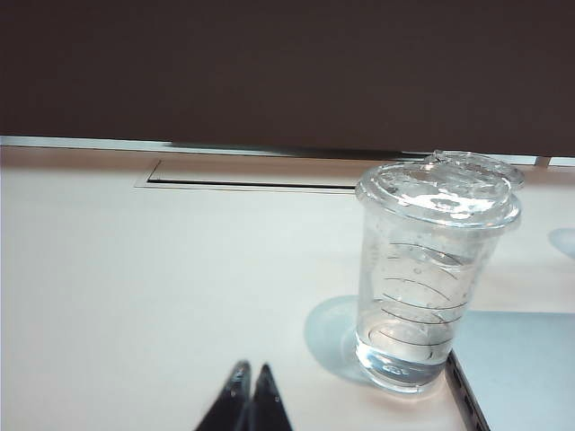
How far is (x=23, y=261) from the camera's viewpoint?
41.0 centimetres

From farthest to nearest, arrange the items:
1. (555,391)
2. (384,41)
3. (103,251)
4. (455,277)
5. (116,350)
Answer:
(384,41)
(103,251)
(116,350)
(555,391)
(455,277)

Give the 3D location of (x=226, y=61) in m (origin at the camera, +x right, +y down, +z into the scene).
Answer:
(-0.104, -0.237, 0.625)

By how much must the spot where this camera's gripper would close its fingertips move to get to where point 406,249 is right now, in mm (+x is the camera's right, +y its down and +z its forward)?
(75, -19, 146)

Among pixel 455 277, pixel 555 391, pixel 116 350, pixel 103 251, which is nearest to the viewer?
pixel 455 277

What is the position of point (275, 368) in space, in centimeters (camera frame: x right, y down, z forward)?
(-1.5, 11.5, 30.8)

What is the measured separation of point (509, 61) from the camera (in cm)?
64.7

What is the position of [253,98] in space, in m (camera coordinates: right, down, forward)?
(-0.067, -0.191, 0.657)

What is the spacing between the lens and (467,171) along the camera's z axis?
0.275 meters

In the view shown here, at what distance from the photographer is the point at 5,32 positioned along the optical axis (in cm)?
59.0

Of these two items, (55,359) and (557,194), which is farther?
(557,194)

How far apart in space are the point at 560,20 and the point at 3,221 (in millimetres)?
815

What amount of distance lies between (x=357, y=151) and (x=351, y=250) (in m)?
0.326

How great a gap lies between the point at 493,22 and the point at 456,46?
6.0 cm

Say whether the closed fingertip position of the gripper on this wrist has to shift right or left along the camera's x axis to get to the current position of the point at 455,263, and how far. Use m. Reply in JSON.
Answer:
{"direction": "right", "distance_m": 0.102}

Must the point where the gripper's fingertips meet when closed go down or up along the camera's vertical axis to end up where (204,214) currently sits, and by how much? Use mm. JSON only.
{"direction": "up", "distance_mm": 41}

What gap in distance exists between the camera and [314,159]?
0.736 m

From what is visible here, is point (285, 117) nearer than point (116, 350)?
No

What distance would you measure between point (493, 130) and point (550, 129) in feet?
0.330

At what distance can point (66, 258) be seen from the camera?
419 millimetres

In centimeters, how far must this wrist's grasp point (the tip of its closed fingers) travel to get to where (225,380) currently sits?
22.0

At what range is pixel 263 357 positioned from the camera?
1.037 feet

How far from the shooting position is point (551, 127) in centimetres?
71.1

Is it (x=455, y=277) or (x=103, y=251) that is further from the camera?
(x=103, y=251)

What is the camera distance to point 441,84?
661 mm

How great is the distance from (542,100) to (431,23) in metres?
0.240

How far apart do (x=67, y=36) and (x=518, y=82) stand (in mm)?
699
